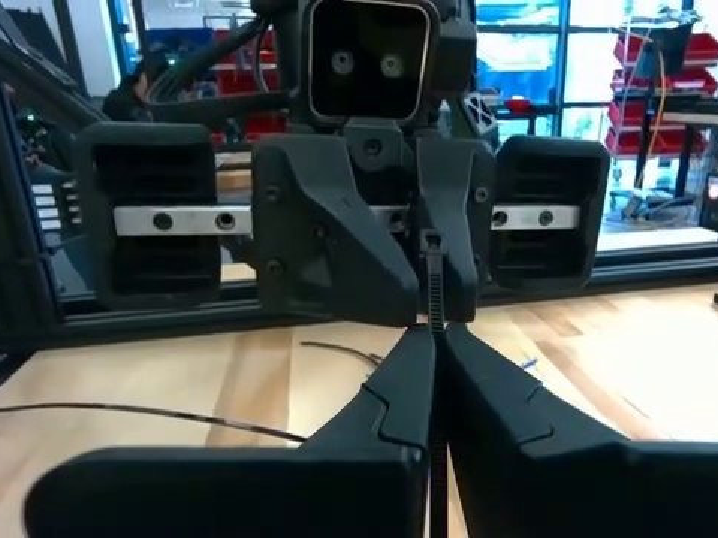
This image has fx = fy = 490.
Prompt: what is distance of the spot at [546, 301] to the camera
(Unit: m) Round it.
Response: 0.44

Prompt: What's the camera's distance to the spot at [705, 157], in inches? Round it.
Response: 117

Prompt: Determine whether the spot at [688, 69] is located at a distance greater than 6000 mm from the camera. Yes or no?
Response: No.

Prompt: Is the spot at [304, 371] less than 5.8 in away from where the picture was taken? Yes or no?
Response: No.

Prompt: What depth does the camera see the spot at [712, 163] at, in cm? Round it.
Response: 292

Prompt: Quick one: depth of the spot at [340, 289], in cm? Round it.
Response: 14

